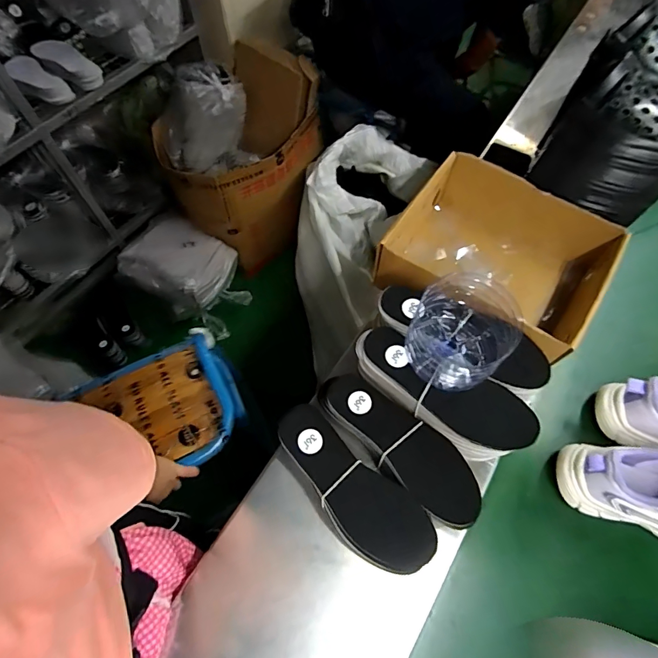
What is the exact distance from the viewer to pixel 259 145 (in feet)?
4.24

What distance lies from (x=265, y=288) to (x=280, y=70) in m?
0.68

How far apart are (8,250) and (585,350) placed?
1377 millimetres

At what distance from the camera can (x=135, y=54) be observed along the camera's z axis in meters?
1.09

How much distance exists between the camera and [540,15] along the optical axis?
180.8 centimetres

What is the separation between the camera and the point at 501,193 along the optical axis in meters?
0.63

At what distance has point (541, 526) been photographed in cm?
54.1

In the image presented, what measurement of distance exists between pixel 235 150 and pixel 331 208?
397 millimetres

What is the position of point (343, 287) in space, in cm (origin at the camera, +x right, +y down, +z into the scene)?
(3.7, -10.7, 108.1)

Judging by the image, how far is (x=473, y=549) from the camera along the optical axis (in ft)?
1.87

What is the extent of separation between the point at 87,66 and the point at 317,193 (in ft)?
2.04

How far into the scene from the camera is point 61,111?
3.279ft

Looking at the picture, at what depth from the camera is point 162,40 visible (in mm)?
1082

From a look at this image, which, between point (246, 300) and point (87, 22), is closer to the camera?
point (87, 22)

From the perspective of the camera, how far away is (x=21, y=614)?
7.21 inches

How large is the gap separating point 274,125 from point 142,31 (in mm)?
393

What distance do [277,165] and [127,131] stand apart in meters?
0.47

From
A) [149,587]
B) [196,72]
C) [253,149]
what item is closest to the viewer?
[149,587]

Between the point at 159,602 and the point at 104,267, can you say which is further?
the point at 104,267

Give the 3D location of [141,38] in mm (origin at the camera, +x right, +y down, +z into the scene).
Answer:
(-474, -734, 1067)

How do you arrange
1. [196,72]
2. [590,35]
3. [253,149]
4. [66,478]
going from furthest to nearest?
[253,149]
[196,72]
[590,35]
[66,478]

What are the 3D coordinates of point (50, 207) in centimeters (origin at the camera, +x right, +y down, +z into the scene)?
(-75.7, -33.1, 115.2)

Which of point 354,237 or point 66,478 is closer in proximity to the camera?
point 66,478
